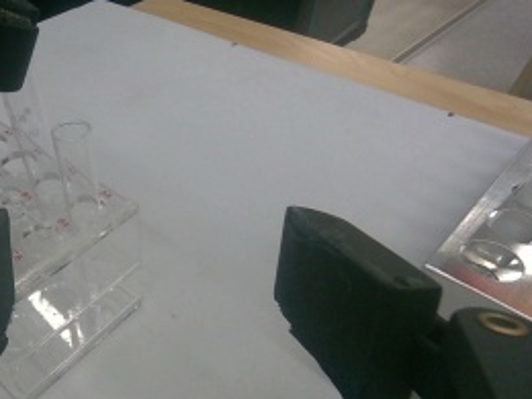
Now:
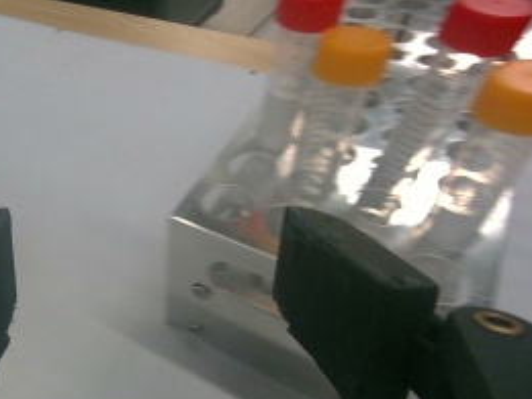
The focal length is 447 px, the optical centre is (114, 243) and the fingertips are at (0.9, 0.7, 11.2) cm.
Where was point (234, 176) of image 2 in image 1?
[489, 232]
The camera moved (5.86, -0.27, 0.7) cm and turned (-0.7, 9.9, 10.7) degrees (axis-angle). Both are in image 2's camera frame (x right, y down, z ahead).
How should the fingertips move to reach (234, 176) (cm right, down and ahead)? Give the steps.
In image 1: (489, 232)
Lens distortion: small
Corrected for the turn = (489, 232) rotated by (0.7, -9.9, -10.7) degrees = (366, 173)
Parallax in x = 366 - 234 = 132 px
Pixels from centre = 366 - 114 = 252 px
Depth = (focal length * move right - pixels from centre * move ahead) / parallax = (447 * 5.86 - 252 * 0.7) / 132 = (2619.42 - 176.4) / 132 = 2443.02 / 132 = 18.5 cm
Right of the camera = (x - centre x) * depth / focal length = (234 - 114) * 18.5 / 447 = 5.0 cm
Down from the camera = (y - centre y) * depth / focal length = (176 - 243) * 18.5 / 447 = -2.8 cm
Offset = (right, down, depth) - fingertips = (5.0, -2.8, 18.5) - (0.9, 0.7, 11.2) = (4.1, -3.5, 7.3) cm
If I closed now, would that point be between the fingertips? no
